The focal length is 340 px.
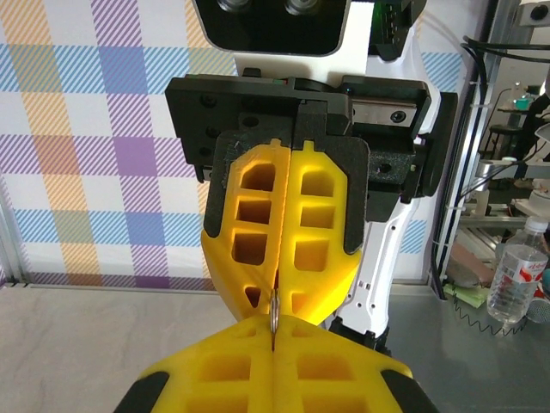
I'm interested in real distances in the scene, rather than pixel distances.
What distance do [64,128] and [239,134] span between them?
2.465 ft

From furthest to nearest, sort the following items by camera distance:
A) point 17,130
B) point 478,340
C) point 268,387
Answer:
point 17,130 → point 478,340 → point 268,387

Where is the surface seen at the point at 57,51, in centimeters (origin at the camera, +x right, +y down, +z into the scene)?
(-41.7, -30.6, 65.4)

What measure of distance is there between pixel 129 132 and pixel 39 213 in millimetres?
313

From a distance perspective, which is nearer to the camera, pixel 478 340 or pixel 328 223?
pixel 328 223

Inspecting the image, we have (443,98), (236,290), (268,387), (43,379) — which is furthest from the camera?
(43,379)

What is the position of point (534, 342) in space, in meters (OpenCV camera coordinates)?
(0.511, 0.261, 0.647)

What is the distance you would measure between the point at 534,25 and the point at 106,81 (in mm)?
797

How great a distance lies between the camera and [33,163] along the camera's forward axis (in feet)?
2.454

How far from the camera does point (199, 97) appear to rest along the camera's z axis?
0.125 meters

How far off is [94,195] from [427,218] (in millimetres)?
766

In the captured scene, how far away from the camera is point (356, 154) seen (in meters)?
0.112

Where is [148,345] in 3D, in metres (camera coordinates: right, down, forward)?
(-0.228, 0.258, 0.628)

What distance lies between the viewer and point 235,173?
0.363 ft

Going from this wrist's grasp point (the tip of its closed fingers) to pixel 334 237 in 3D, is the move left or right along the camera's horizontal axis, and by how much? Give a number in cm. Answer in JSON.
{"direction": "right", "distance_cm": 1.9}

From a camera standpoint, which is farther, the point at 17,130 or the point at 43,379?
the point at 17,130

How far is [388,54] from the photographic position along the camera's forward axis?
226 millimetres

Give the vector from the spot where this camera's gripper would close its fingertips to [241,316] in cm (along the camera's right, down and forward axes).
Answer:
(-0.9, -0.4, 0.5)

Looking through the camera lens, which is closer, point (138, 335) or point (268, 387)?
point (268, 387)

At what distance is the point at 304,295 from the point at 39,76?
0.800 metres

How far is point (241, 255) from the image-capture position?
10.9 cm

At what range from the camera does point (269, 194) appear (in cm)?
10.7

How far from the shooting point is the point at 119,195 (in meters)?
0.775

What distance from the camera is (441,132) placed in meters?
0.394

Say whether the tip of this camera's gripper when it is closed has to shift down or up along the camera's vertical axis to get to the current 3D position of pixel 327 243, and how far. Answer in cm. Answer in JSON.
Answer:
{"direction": "up", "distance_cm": 2.4}

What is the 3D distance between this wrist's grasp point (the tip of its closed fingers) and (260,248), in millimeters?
27

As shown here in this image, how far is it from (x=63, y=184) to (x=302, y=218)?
0.818m
